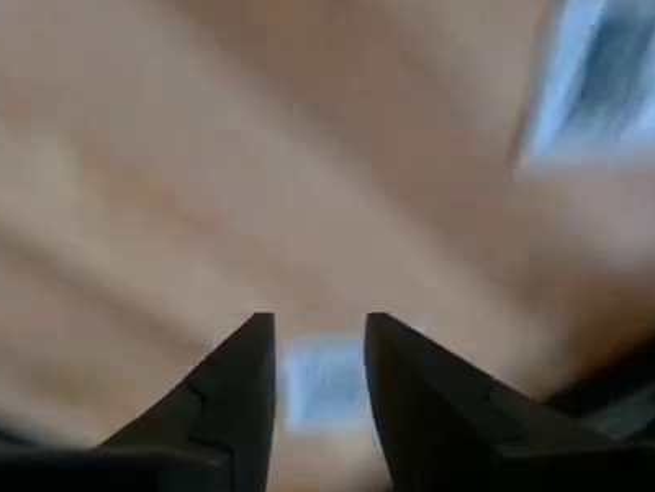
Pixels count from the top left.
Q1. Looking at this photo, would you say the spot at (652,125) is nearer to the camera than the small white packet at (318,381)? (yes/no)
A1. Yes

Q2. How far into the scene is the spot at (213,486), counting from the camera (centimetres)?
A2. About 4.9 centimetres

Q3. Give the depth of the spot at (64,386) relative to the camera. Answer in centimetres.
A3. About 21.8 centimetres

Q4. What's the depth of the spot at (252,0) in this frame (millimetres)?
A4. About 137 millimetres

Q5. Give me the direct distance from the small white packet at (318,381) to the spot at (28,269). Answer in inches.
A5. About 4.9 inches

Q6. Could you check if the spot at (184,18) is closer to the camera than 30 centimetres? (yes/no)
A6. Yes

